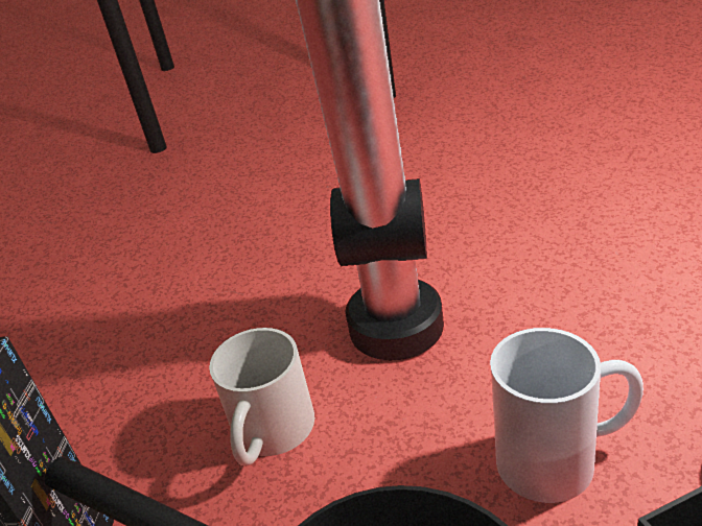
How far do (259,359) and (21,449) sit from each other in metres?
0.229

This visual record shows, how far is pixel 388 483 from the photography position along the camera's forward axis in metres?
0.581

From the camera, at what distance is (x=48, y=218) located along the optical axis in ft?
3.377

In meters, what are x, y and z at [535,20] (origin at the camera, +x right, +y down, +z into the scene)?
(0.334, -0.441, 1.341)

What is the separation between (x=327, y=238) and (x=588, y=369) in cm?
41.4

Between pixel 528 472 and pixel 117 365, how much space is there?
0.430 metres

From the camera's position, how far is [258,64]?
4.588 ft

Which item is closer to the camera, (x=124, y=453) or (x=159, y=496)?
(x=159, y=496)

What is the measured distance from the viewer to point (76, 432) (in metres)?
0.676

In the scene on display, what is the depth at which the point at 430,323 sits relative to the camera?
0.679 m

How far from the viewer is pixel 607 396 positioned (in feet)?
2.038

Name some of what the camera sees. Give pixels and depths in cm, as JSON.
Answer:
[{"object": "mug", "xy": [552, 429], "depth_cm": 50.0}]

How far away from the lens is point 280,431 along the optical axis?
23.87 inches

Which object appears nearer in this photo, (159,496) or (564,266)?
(159,496)

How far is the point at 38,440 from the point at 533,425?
341 mm

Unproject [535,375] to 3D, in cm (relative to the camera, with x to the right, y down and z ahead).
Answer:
(14.1, 8.6, 56.7)

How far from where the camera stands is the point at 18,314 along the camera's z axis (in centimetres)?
84.7
